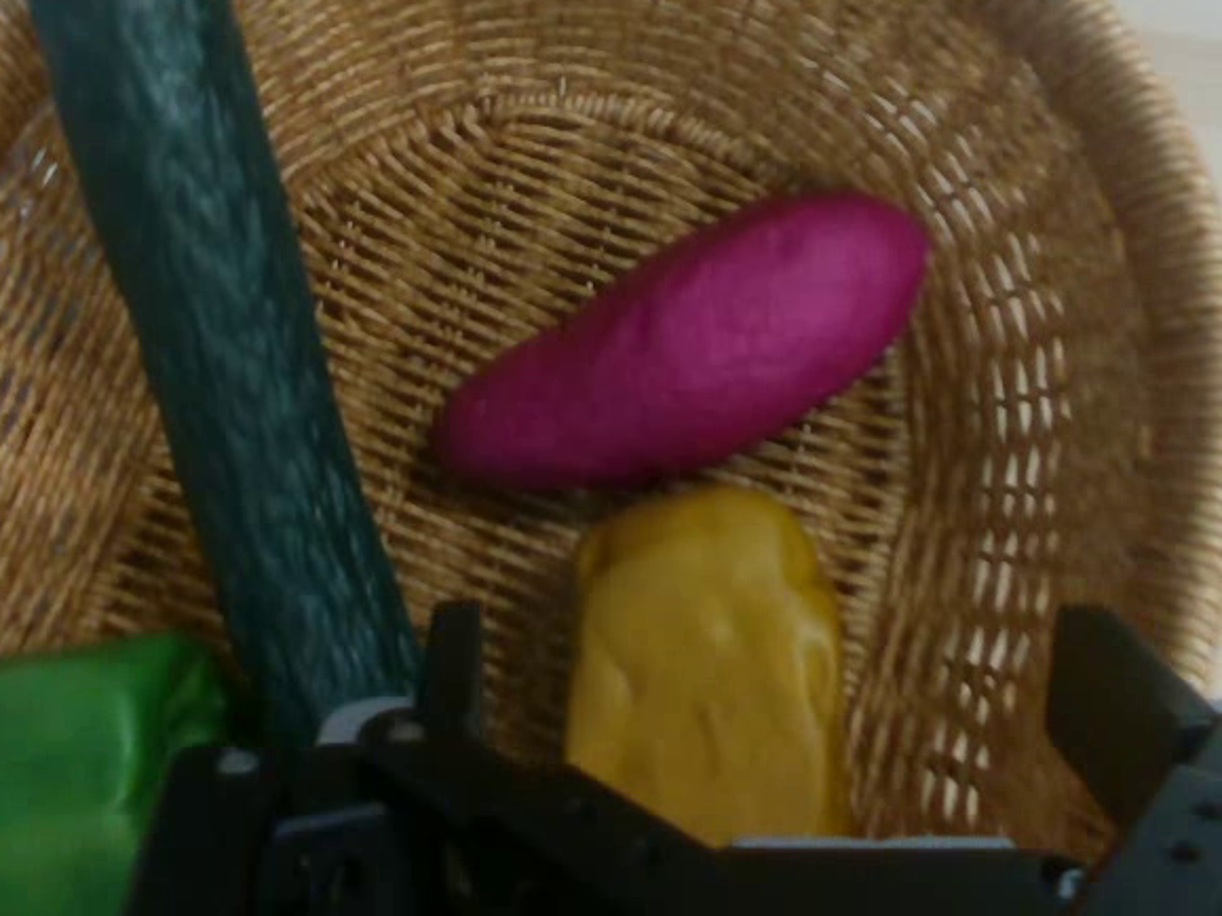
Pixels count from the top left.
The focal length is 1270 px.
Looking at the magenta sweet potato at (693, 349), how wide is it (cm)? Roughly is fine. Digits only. 5
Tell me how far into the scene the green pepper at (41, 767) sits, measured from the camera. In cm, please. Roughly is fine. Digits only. 24
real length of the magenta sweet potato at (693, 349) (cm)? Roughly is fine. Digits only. 11
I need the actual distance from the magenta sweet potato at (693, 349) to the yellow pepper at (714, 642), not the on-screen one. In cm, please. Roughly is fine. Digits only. 6
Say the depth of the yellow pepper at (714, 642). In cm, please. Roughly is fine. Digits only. 24
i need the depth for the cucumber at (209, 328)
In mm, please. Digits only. 233
